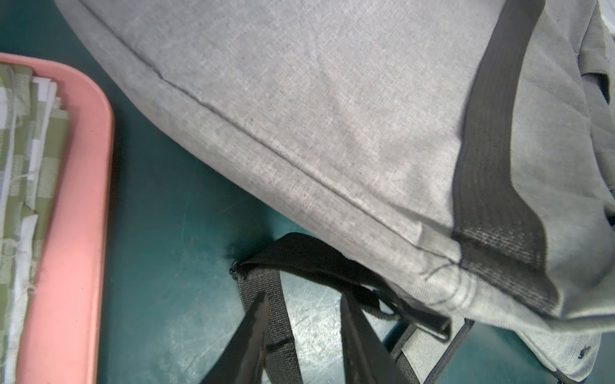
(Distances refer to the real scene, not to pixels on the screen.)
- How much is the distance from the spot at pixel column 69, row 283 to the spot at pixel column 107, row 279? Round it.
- They're about 2cm apart.
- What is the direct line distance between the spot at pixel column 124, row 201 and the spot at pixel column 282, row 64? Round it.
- That's roughly 14cm.
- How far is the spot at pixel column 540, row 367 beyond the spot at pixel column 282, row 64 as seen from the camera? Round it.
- The spot at pixel column 540, row 367 is farther by 20cm.
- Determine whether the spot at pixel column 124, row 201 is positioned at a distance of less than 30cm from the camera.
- Yes
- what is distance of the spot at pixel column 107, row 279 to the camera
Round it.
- Maybe 14cm.
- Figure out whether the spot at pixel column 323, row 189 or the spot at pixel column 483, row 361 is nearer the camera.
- Pretty sure it's the spot at pixel column 323, row 189.
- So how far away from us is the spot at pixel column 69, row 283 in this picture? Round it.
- Looks like 13cm.
